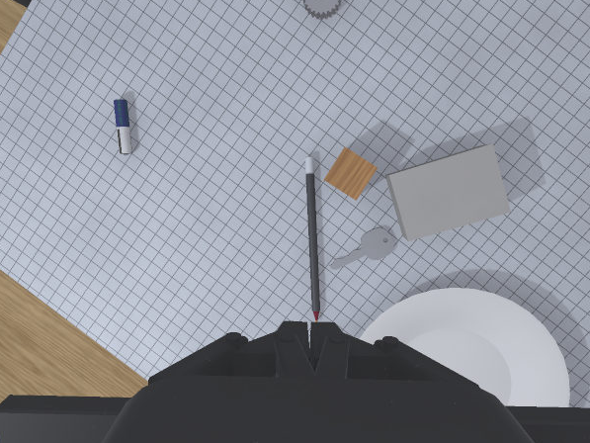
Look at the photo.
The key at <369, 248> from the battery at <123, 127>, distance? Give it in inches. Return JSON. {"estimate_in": 9}
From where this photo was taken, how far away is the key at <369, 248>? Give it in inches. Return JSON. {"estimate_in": 14}
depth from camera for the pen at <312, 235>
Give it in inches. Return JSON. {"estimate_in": 14}
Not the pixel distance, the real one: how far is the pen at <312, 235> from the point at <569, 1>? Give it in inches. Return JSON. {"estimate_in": 10}
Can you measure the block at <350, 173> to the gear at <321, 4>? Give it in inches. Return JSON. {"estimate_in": 5}
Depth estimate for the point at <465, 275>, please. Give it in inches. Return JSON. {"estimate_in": 14}
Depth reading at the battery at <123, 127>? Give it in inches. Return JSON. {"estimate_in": 14}
